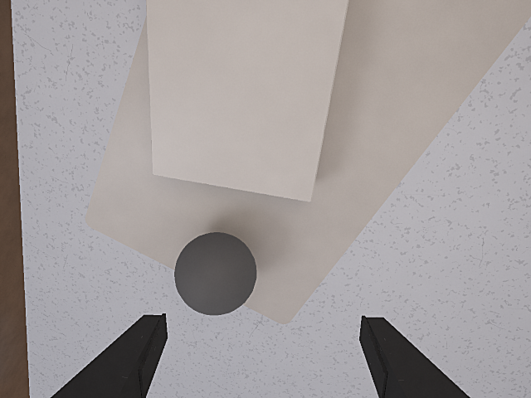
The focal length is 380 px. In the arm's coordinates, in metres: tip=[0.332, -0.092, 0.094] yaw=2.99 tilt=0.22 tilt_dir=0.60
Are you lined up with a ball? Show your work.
Ball: at (215, 274)
Where the gripper would land: (296, 184)
Gap right in the picture ~ -0.055 m
Gap up in the picture ~ -0.067 m
Picture right, in the arm's axes = (cos(yaw), sin(yaw)) = (cos(2.99), sin(2.99)) = (-0.989, 0.151)
Picture up, in the arm's axes = (-sin(yaw), cos(yaw)) = (-0.151, -0.989)
Move = gap right * picture right + gap up * picture up = -0.055 * (-0.989, 0.151) + (-0.067) * (-0.151, -0.989) = (0.065, 0.058) m
Goal = tip + move = (0.332, -0.092) + (0.065, 0.058) = (0.397, -0.034) m
Length of the move = sqrt(0.065**2 + 0.058**2) = 0.087 m
Lined up (within 0.02 m)? 0.087 >= 0.02, so no
